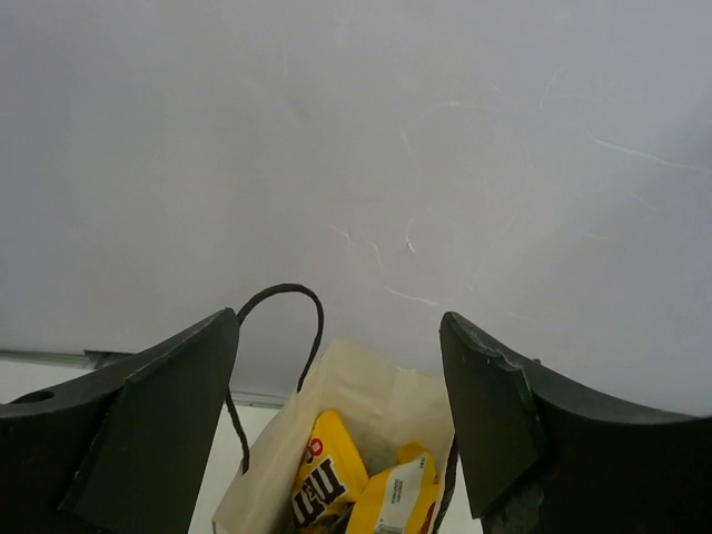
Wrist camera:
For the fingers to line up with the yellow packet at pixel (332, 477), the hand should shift 1cm left.
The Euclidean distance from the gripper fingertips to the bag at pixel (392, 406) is 16cm.
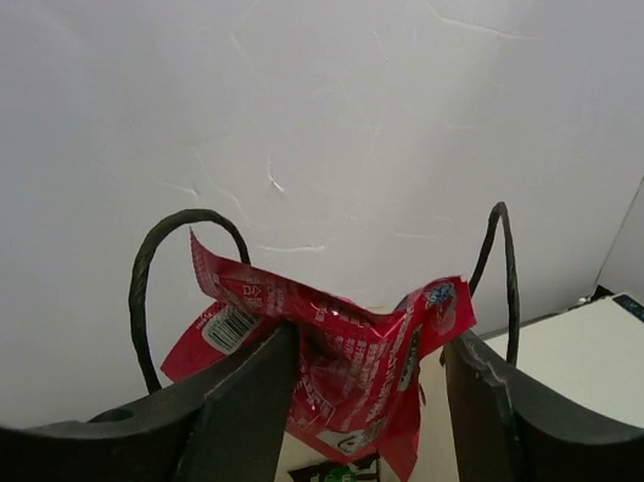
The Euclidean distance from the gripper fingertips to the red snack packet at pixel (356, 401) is 2cm.
